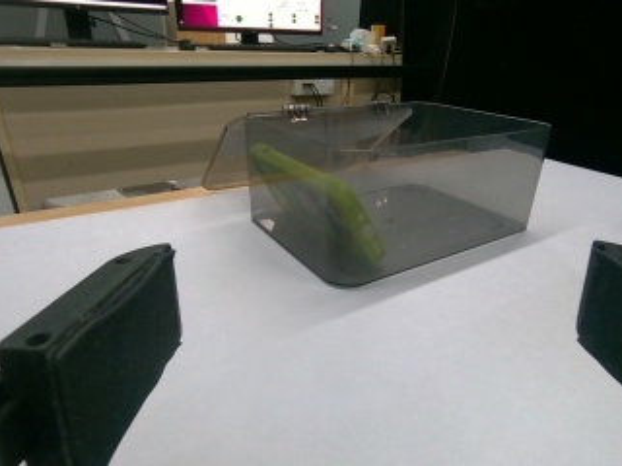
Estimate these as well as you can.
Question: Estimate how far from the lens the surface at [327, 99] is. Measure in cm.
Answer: 166.2 centimeters

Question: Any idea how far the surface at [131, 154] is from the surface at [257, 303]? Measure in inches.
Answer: 51.4 inches

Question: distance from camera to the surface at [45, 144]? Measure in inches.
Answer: 50.4 inches

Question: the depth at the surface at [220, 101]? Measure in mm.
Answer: 1485 millimeters

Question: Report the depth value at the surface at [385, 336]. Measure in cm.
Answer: 24.9 centimeters

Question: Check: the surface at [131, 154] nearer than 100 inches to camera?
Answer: Yes

